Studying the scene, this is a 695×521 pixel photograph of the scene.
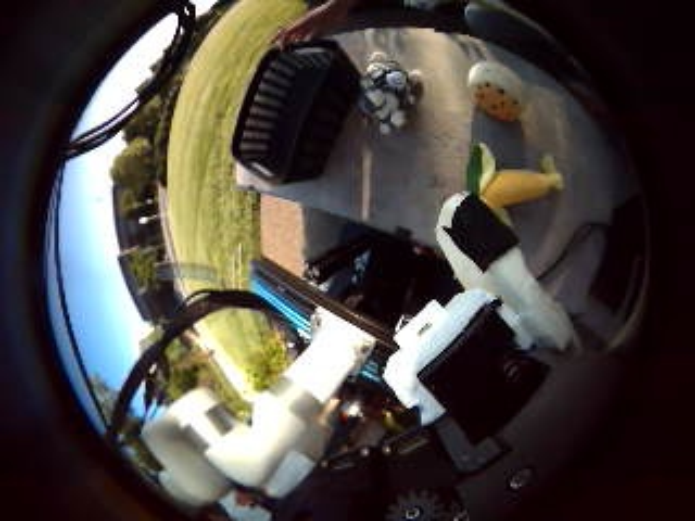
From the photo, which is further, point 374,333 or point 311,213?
point 311,213

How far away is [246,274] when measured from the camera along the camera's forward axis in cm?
203.6

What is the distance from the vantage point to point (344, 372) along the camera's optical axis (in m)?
0.273

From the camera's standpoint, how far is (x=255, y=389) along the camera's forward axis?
4.528 ft

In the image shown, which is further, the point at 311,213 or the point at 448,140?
the point at 311,213

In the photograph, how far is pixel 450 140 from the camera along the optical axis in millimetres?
258

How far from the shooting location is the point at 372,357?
0.291 m

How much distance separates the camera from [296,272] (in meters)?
1.485

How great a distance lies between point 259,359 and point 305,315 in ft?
6.428

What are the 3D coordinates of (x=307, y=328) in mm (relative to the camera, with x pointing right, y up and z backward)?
(-96, -177, -374)

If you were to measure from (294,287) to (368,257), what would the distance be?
0.357 m

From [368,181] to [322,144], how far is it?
14.4 centimetres

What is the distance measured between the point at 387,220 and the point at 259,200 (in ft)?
4.879

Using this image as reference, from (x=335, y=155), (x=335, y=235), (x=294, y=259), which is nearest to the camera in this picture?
(x=335, y=155)

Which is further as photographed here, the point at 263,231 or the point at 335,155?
the point at 263,231

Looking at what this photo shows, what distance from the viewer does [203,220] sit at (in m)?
2.465

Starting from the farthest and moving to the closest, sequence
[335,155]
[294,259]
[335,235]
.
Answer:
[294,259] → [335,235] → [335,155]

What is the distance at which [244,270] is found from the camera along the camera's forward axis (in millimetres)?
2032

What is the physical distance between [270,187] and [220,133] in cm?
218.5

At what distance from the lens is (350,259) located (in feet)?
1.585

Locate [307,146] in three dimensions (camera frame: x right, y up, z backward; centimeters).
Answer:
(-8.7, 23.9, -31.5)

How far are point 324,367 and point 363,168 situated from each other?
43.9 cm

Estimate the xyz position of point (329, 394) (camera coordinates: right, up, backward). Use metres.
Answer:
(-0.032, -0.246, -0.239)
